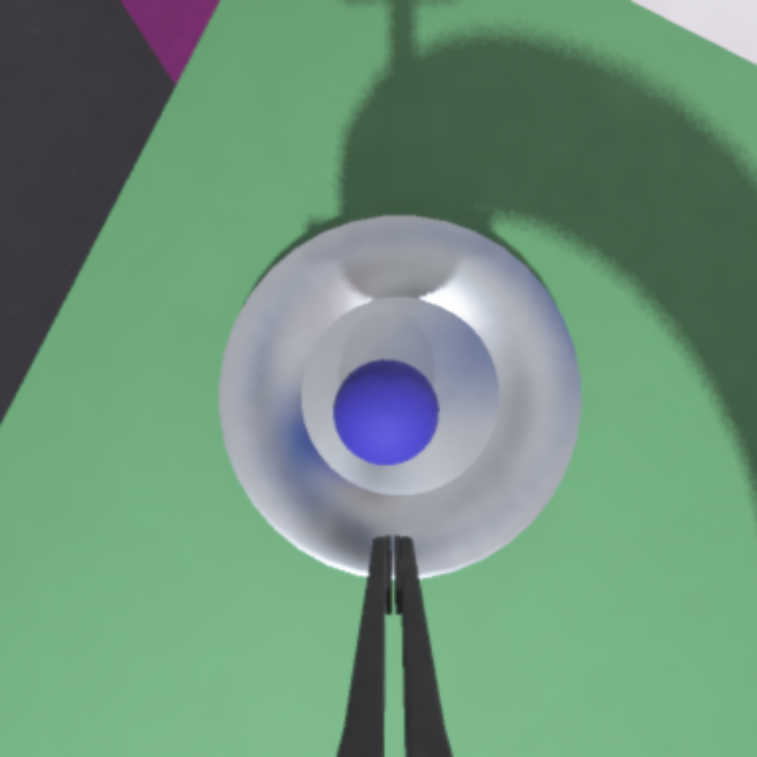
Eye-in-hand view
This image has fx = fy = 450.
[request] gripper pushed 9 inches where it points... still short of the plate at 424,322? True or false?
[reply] False
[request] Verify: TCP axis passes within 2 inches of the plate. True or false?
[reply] True
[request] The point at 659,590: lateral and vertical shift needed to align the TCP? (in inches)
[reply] right 6.3 / down 5.0
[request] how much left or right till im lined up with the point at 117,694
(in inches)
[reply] left 6.2
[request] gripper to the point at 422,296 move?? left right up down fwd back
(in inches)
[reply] right 0.7 / up 1.3 / forward 6.2
